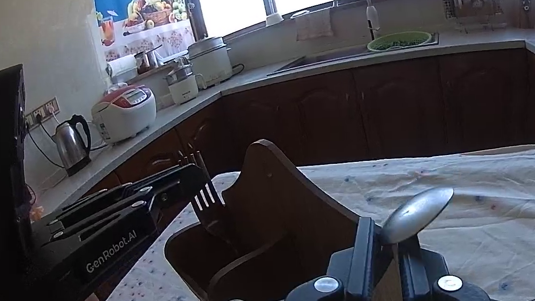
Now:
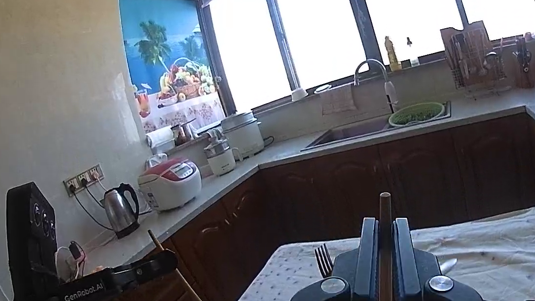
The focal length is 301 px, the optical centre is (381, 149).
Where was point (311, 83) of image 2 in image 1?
[288, 9]
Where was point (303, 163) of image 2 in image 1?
[268, 89]
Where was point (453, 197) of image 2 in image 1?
[433, 136]
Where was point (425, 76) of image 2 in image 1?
[412, 5]
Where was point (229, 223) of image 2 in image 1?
[183, 154]
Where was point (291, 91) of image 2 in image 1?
[266, 16]
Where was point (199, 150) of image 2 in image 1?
[161, 78]
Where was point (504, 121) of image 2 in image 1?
[499, 55]
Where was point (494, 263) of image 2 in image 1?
[495, 215]
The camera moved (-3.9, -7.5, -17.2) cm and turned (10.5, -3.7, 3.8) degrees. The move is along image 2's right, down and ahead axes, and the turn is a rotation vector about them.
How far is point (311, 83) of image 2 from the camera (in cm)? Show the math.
In image 1: (288, 9)
Lens distortion: too large to triangulate
Depth ≈ 217.8 cm
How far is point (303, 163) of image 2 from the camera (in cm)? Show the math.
In image 1: (268, 89)
Lens distortion: too large to triangulate
Depth ≈ 152.4 cm
